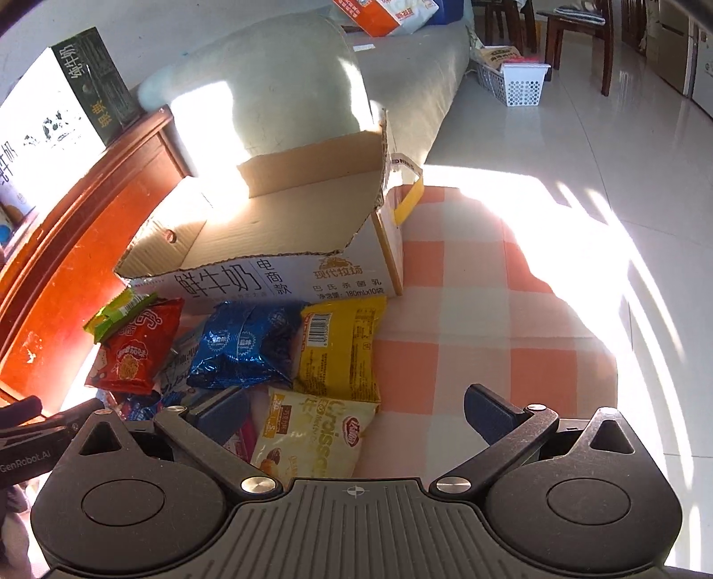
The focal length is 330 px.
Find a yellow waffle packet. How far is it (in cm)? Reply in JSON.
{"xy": [338, 330], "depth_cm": 23.6}
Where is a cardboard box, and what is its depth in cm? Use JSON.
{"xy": [315, 232], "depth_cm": 33.5}
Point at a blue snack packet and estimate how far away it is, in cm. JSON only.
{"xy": [243, 348], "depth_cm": 22.4}
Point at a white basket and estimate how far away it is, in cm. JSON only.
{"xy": [516, 85], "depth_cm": 100.0}
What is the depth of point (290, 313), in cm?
26.0
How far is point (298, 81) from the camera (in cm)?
30.6
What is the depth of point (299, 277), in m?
0.252
